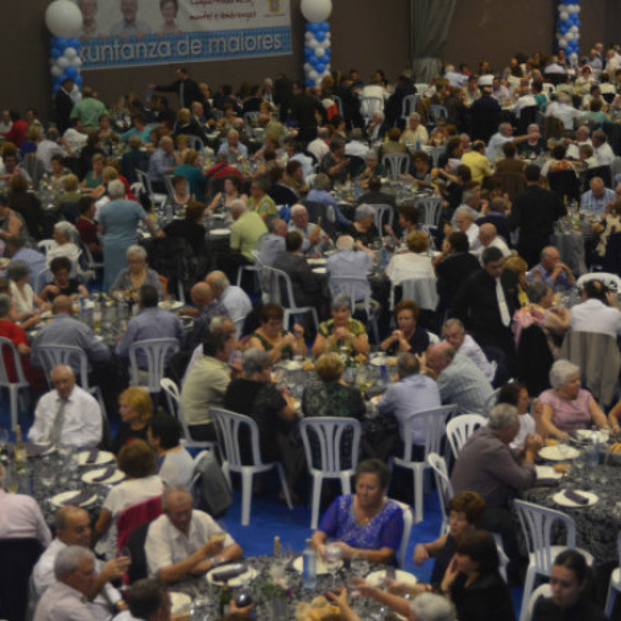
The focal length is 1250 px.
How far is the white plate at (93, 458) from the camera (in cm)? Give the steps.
Edges: (73, 458), (114, 456)
True size ≈ 22.3 cm
Apparent size = √((114 - 73)² + (458 - 456)²) = 41 px
Distance = focal length × true size / apparent size = 1250 × 22.3 / 41 = 679.9 cm
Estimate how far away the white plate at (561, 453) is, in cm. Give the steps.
Edges: (537, 454), (580, 452)
True size ≈ 22.7 cm
Apparent size = √((580 - 537)² + (454 - 452)²) = 43 px
Distance = focal length × true size / apparent size = 1250 × 22.7 / 43 = 659.9 cm
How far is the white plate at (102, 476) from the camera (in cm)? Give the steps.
Edges: (81, 479), (123, 474)
True size ≈ 22.3 cm
Apparent size = √((123 - 81)² + (479 - 474)²) = 42 px
Distance = focal length × true size / apparent size = 1250 × 22.3 / 42 = 663.7 cm
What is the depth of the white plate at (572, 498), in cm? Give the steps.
Edges: (550, 497), (599, 500)
True size ≈ 23.8 cm
Apparent size = √((599 - 550)² + (500 - 497)²) = 49 px
Distance = focal length × true size / apparent size = 1250 × 23.8 / 49 = 607.1 cm
